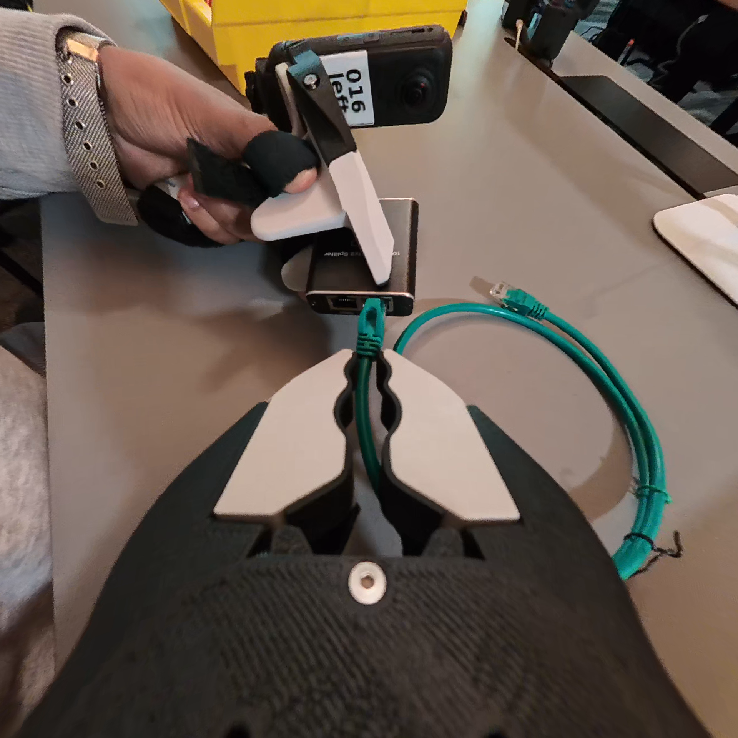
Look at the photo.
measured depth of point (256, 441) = 3.2 inches
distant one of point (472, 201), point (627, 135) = Point (627, 135)
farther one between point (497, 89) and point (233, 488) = Point (497, 89)
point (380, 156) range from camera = 11.4 inches
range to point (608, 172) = 13.2 inches
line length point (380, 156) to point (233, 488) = 12.5 inches
